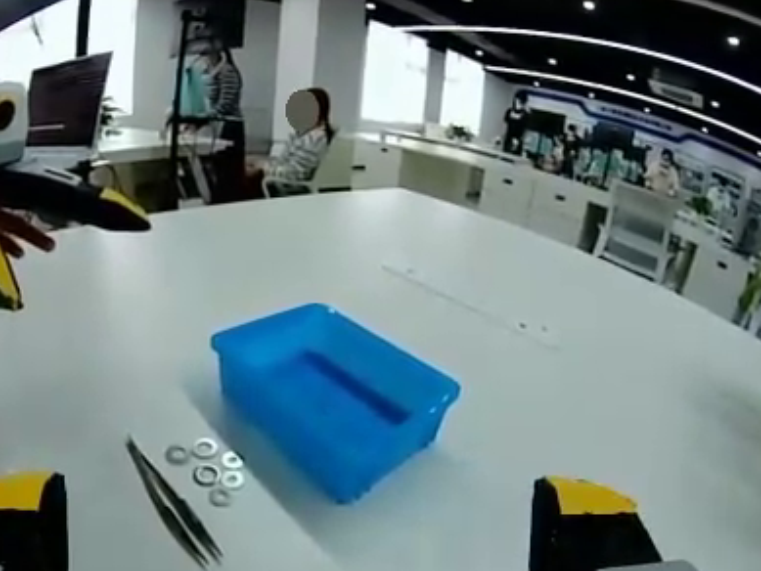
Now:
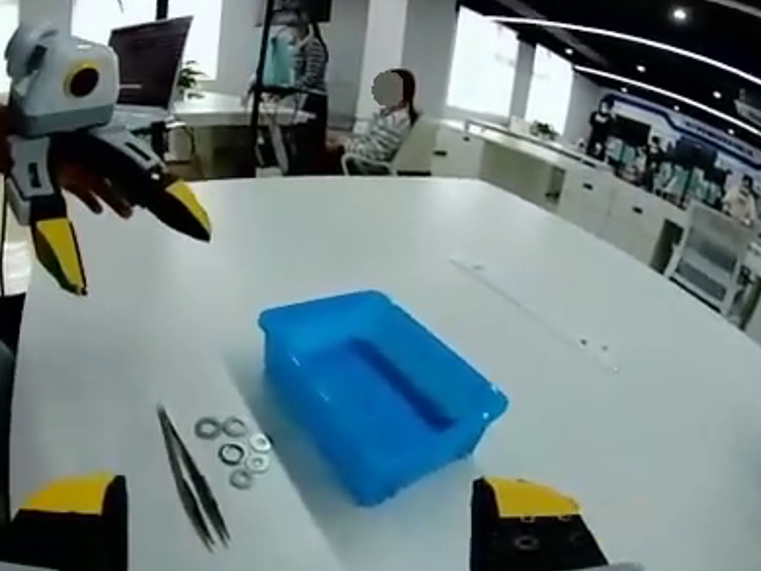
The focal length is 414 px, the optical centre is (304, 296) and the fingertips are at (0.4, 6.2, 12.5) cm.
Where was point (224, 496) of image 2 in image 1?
[207, 516]
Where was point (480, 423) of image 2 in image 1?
[437, 411]
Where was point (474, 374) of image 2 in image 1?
[424, 367]
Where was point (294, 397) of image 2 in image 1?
[256, 413]
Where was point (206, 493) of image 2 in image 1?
[189, 516]
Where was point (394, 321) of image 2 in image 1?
[339, 329]
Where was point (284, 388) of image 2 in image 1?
[245, 405]
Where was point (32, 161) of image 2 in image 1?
out of view
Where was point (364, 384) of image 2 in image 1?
[320, 391]
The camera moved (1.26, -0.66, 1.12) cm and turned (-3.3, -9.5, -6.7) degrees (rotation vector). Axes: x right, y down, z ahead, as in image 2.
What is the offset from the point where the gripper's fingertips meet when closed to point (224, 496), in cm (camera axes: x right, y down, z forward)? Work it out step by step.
Same point in image 1: (207, 516)
Lens distortion: too large to triangulate
Depth ~ 23.5 cm
Right of the camera ~ -5.0 cm
Down from the camera ~ 12.6 cm
From the fingertips = (right, down, depth) - fingertips = (-5.0, 12.6, 23.5) - (0.4, 6.2, 12.5) = (-5.4, 6.4, 11.0) cm
Between the fingers? no
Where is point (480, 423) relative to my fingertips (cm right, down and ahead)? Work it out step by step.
Same point in image 1: (437, 411)
Lens distortion: too large to triangulate
Depth ~ 24.2 cm
Right of the camera ~ 11.4 cm
Down from the camera ~ 8.2 cm
From the fingertips = (right, down, depth) - fingertips = (11.4, 8.2, 24.2) - (0.4, 6.2, 12.5) = (11.0, 2.0, 11.7) cm
Between the fingers? no
